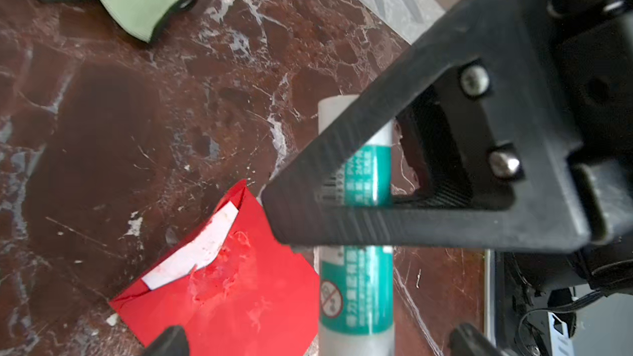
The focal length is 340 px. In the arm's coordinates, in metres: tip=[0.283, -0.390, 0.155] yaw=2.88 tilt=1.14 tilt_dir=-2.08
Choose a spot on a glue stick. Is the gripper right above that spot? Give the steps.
Glue stick: at (356, 298)
Going straight down, the gripper lands at: (316, 342)
Error right in the picture ~ 0.007 m
Error up in the picture ~ 0.009 m
Picture right, in the arm's axes = (cos(yaw), sin(yaw)) = (cos(2.88), sin(2.88)) = (-0.966, 0.259)
Picture up, in the arm's axes = (-sin(yaw), cos(yaw)) = (-0.259, -0.966)
Move = error right * picture right + error up * picture up = 0.007 * (-0.966, 0.259) + 0.009 * (-0.259, -0.966) = (-0.009, -0.007) m
Target = tip + move = (0.283, -0.390) + (-0.009, -0.007) = (0.274, -0.397) m
Distance to move = sqrt((-0.009)**2 + (-0.007)**2) = 0.011 m
Lined up (within 0.02 m)? 0.011 < 0.02, so yes
